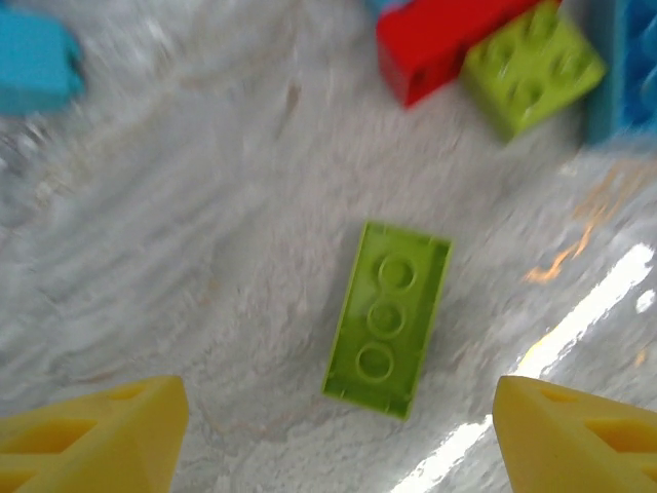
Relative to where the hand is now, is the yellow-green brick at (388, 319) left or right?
Right.
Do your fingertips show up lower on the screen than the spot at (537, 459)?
No.
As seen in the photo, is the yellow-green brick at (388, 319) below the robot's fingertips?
No.
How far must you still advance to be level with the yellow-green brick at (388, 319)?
Approx. 0.048 m.
